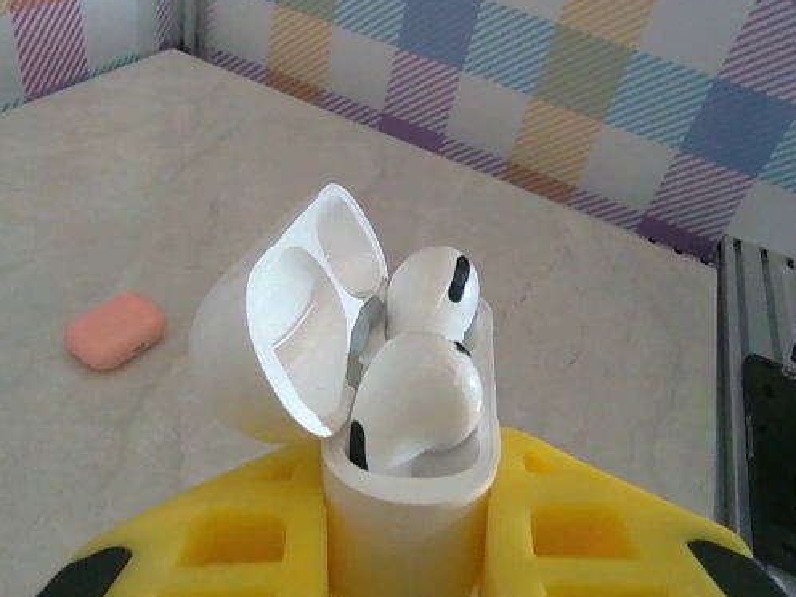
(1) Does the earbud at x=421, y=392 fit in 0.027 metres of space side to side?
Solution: yes
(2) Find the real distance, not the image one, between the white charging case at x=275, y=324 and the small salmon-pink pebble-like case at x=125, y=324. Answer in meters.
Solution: 0.384 metres
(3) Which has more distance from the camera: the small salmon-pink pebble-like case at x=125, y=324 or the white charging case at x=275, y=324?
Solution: the small salmon-pink pebble-like case
